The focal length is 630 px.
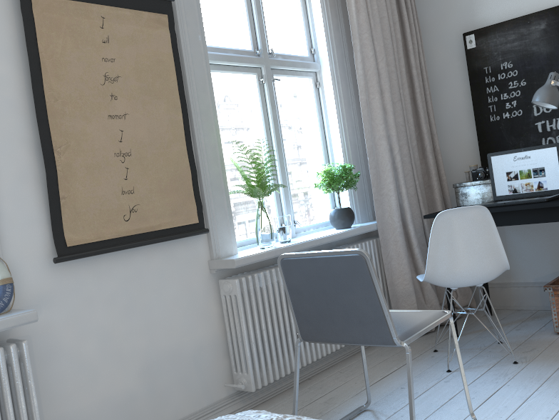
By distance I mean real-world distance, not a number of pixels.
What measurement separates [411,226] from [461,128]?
0.93 metres

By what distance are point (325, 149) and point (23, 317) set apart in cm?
230

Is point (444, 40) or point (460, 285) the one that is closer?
point (460, 285)

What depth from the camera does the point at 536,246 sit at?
163 inches

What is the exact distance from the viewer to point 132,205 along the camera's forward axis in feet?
9.01

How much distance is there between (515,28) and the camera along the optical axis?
4002mm

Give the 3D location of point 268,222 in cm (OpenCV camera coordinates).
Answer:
(-6, 6, 325)

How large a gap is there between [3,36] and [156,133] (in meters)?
0.73

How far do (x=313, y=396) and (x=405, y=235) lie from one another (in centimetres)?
131

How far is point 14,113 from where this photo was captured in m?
2.43

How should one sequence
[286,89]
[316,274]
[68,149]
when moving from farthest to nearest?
[286,89] > [68,149] > [316,274]

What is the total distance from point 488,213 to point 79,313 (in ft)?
6.37

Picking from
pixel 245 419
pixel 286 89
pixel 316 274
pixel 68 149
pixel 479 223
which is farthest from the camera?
pixel 286 89

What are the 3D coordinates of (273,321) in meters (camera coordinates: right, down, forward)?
(-0.03, 0.56, 3.18)

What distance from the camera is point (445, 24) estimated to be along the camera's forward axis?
172 inches

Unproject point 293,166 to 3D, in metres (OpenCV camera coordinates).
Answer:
(0.08, -0.26, 3.81)

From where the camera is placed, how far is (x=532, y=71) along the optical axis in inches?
156

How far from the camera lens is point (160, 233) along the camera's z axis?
284 centimetres

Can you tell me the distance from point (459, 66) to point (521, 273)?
1.48 m

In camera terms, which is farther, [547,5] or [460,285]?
[547,5]

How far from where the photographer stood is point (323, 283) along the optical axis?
2.31 m

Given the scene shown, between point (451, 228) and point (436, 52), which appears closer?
point (451, 228)

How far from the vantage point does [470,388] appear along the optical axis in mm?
2909
